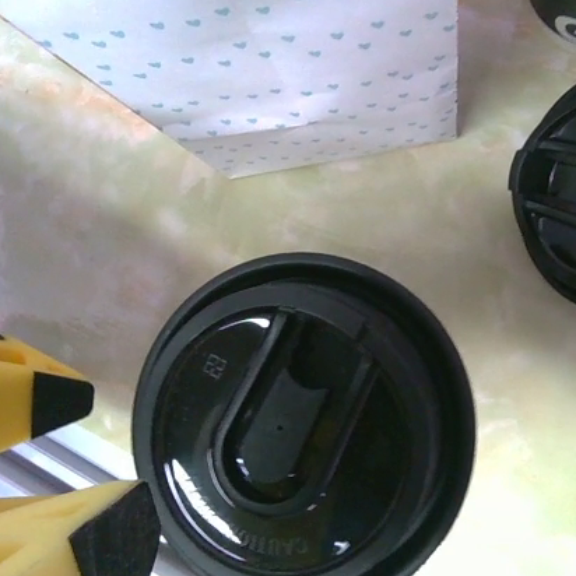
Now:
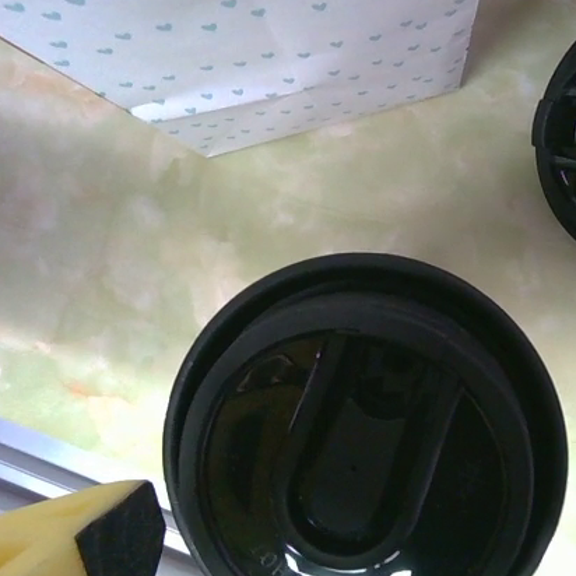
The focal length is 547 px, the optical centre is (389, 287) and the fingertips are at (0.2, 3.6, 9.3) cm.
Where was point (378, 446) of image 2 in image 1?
[303, 410]
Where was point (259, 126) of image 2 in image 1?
[274, 154]
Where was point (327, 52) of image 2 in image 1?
[326, 92]
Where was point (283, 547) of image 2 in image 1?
[213, 490]
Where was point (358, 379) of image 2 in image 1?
[294, 353]
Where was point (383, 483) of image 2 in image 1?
[304, 442]
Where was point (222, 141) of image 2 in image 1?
[243, 165]
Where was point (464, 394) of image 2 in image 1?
[380, 374]
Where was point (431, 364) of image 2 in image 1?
[352, 343]
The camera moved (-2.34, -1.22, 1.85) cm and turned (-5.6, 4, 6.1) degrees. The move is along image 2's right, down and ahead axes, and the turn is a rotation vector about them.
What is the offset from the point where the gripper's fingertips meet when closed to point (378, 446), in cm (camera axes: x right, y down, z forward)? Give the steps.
Match in image 1: (303, 410)
Lens distortion: small
Without the rotation = (303, 410) rotated by (5.6, -4, -6.1) degrees = (276, 366)
Disparity in x = 276 − 378 = -102 px
Pixels from centre = 276 − 389 = -113 px
Depth = (focal length × move right − pixels from centre × move ahead) ÷ disparity = (547 × (-2.34) − (-113) × 1.85) ÷ (-102) = (-1279.98 − (-209.05)) ÷ (-102) = -1070.93 ÷ (-102) = 10.5 cm
Right of the camera = (x − centre x) × depth ÷ focal length = (378 − 389) × 10.5 ÷ 547 = -0.2 cm
Down from the camera = (y − centre y) × depth ÷ focal length = (446 − 287) × 10.5 ÷ 547 = 3.1 cm
From the fingertips = (right, down, depth) − fingertips = (-0.2, 3.1, 10.5) − (0.2, 3.6, 9.3) = (-0.4, -0.5, 1.2) cm
Between the fingers? maybe
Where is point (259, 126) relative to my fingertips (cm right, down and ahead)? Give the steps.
Match in image 1: (274, 154)
Lens distortion: small
Without the rotation = (274, 154) rotated by (5.6, -4, -6.1) degrees = (212, 109)
Disparity in x = 212 − 259 = -47 px
Pixels from centre = 212 − 389 = -177 px
Depth = (focal length × move right − pixels from centre × move ahead) ÷ disparity = (547 × (-2.34) − (-177) × 1.85) ÷ (-47) = (-1279.98 − (-327.45)) ÷ (-47) = -952.53 ÷ (-47) = 20.3 cm
Right of the camera = (x − centre x) × depth ÷ focal length = (259 − 389) × 20.3 ÷ 547 = -4.8 cm
Down from the camera = (y − centre y) × depth ÷ focal length = (126 − 287) × 20.3 ÷ 547 = -6.0 cm
From the fingertips = (right, down, depth) − fingertips = (-4.8, -6.0, 20.3) − (0.2, 3.6, 9.3) = (-5.0, -9.6, 11.0) cm
Between the fingers? no
